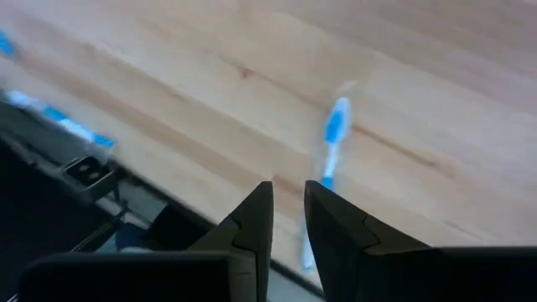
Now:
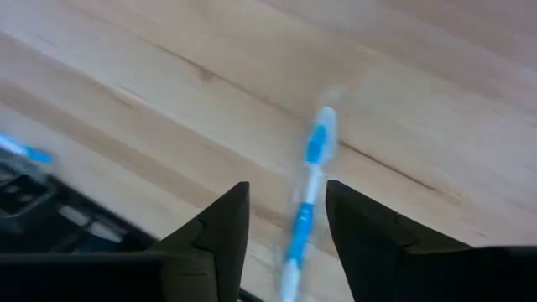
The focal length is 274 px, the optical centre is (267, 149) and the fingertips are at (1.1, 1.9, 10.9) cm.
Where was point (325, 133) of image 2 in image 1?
[341, 118]
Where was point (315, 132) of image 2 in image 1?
[333, 118]
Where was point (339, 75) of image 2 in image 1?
[353, 73]
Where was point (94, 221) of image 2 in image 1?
[144, 196]
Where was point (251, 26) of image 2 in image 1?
[281, 34]
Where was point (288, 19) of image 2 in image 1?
[310, 29]
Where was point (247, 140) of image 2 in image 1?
[277, 125]
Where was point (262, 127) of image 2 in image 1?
[289, 114]
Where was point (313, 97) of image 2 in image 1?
[331, 90]
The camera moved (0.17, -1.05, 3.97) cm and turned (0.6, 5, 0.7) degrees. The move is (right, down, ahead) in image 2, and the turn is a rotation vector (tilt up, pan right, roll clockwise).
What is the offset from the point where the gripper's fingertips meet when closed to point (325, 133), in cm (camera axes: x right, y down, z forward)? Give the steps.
In image 1: (341, 118)
Lens distortion: small
Without the rotation = (341, 118) rotated by (-0.6, -5, -0.7) degrees = (315, 121)
Shift in y = 121 − 133 = -12 px
Pixels from centre = 121 − 149 = -28 px
Depth = (focal length × move down − pixels from centre × move ahead) ÷ shift = (274 × (-1.05) − (-28) × 3.97) ÷ (-12) = (-287.7 − (-111.16)) ÷ (-12) = -176.54 ÷ (-12) = 14.7 cm
Right of the camera = (x − centre x) × depth ÷ focal length = (325 − 267) × 14.7 ÷ 274 = 3.1 cm
Down from the camera = (y − centre y) × depth ÷ focal length = (133 − 149) × 14.7 ÷ 274 = -0.9 cm
From the fingertips = (right, down, depth) − fingertips = (3.1, -0.9, 14.7) − (1.1, 1.9, 10.9) = (2.0, -2.8, 3.8) cm
Would the fingertips close on that exact spot? no
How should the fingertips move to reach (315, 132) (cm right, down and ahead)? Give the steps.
In image 1: (333, 118)
Lens distortion: small, but the shift is too small to rely on once the turn is undone
Estimated depth ≈ 14.6 cm
Right of the camera = (x − centre x) × depth ÷ focal length = (315 − 267) × 14.6 ÷ 274 = 2.6 cm
Down from the camera = (y − centre y) × depth ÷ focal length = (132 − 149) × 14.6 ÷ 274 = -0.9 cm
From the fingertips = (right, down, depth) − fingertips = (2.6, -0.9, 14.6) − (1.1, 1.9, 10.9) = (1.5, -2.8, 3.7) cm
Would the fingertips close on that exact spot? no
